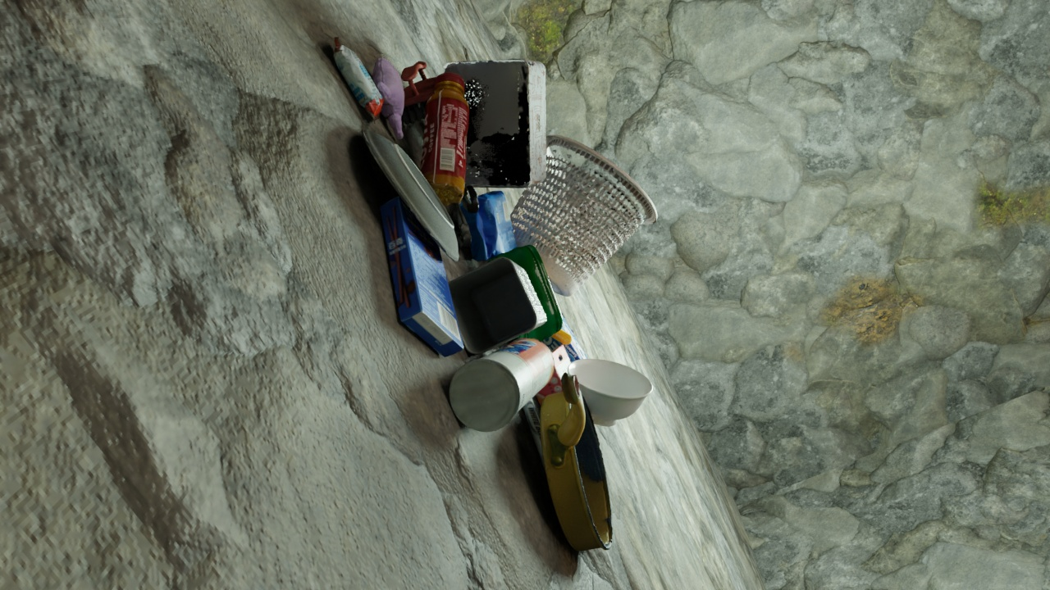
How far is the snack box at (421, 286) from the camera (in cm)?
77.6
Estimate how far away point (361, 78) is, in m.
0.87
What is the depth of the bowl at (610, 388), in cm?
103.2
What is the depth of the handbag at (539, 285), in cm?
101.8
